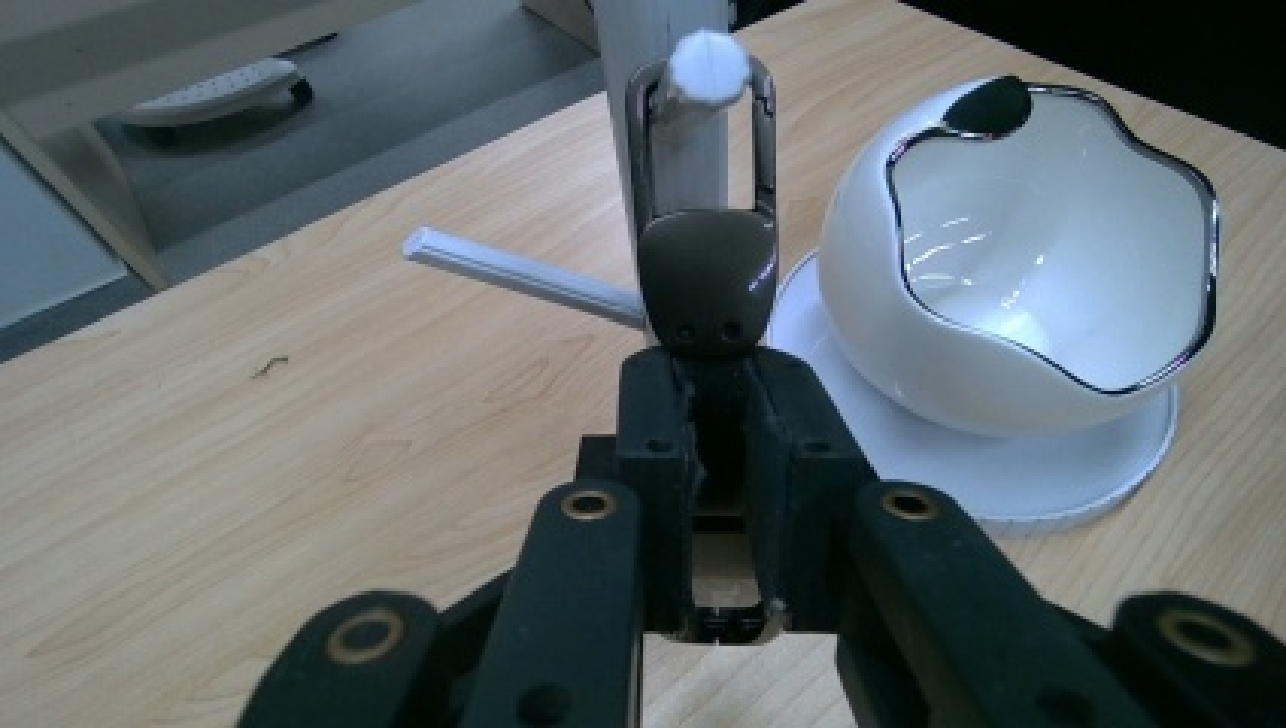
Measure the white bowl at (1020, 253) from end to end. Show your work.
Real size ≈ 12.1 cm
Edges: (865, 152), (1170, 378)
Size in the image = √((1170 - 865)² + (378 - 152)²) = 380 px
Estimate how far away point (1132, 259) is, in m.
0.251
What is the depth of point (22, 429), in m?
0.320
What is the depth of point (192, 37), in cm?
110.1
